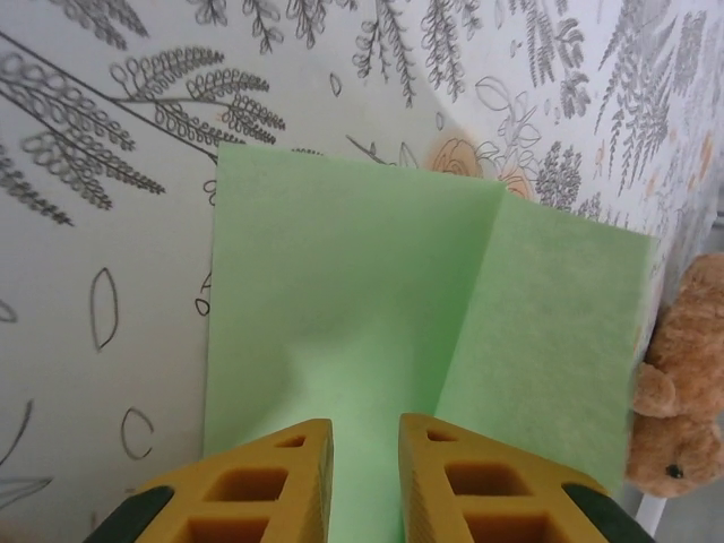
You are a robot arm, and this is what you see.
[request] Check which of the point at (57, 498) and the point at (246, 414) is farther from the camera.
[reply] the point at (246, 414)
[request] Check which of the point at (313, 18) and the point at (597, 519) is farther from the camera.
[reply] the point at (313, 18)
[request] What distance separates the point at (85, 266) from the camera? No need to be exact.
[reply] about 65 mm
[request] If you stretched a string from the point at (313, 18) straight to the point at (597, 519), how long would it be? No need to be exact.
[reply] about 90 mm
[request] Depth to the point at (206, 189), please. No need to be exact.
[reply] about 75 mm
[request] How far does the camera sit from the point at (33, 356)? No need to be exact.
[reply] about 63 mm
